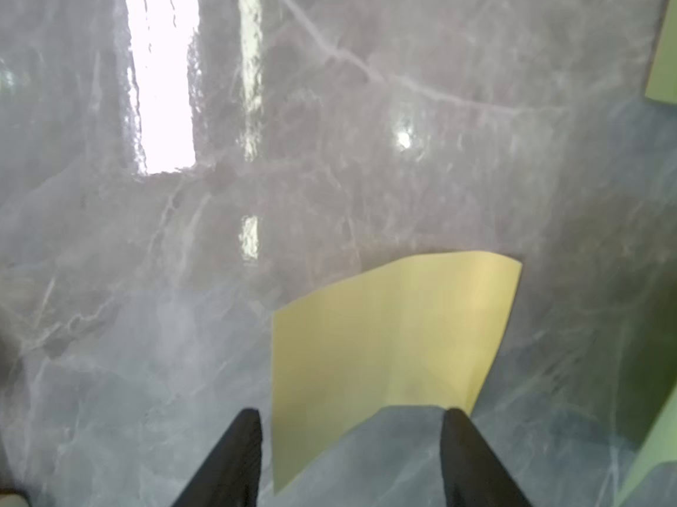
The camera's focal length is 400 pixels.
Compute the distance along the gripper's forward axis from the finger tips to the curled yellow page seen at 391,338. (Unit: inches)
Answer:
It's 1.1 inches.
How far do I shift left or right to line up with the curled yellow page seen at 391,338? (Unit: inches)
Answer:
Approximately 0.5 inches to the right.
